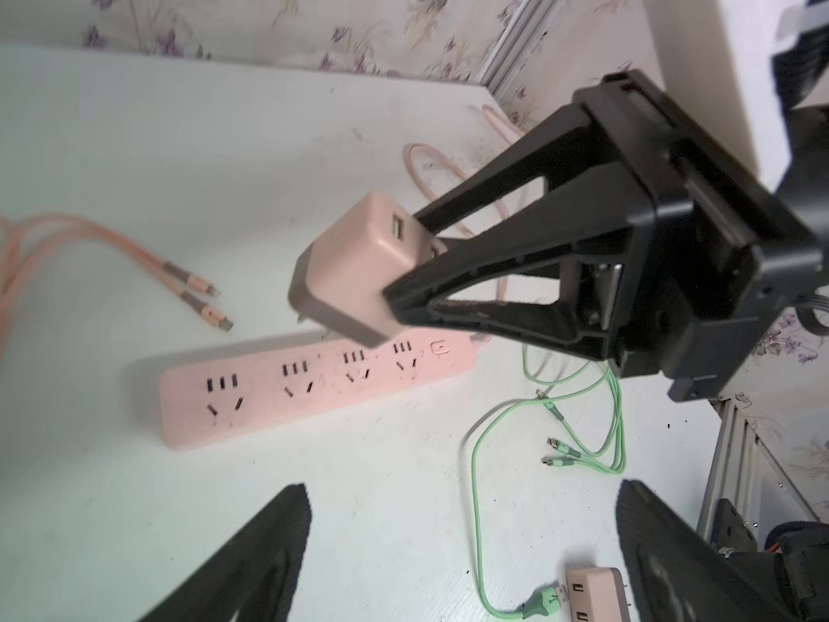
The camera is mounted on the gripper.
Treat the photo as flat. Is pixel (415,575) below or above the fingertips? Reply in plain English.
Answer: Pixel (415,575) appears below the fingertips in the photo.
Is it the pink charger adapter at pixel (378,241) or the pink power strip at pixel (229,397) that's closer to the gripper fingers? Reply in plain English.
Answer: The hand is nearer to either the pink charger adapter at pixel (378,241) or the pink power strip, and that one is the pink charger adapter.
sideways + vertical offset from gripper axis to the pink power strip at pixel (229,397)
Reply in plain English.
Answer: Aligning the claw with the pink power strip at pixel (229,397) in the gripper's frame takes 5.9 inches left and 2.6 inches down.
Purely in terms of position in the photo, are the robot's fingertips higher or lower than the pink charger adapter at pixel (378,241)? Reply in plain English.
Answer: In the photo, the robot's fingertips appear lower than the pink charger adapter at pixel (378,241).
